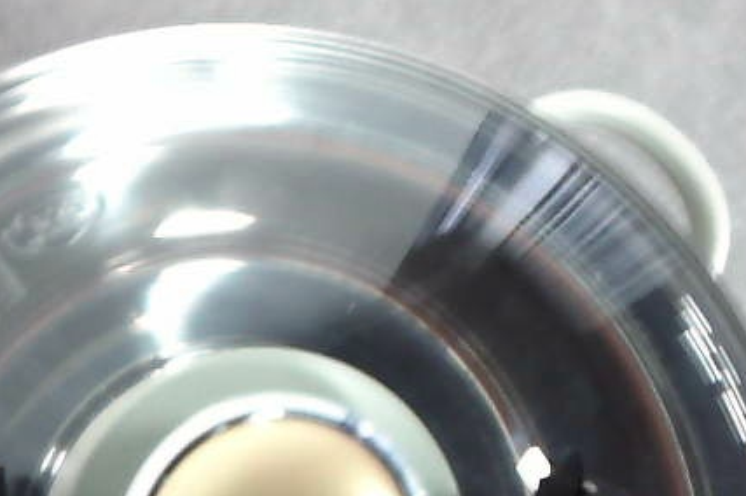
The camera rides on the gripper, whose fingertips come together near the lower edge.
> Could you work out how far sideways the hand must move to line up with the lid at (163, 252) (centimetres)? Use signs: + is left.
+2.8
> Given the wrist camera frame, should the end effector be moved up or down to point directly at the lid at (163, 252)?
up
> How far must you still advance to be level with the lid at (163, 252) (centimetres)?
7.6
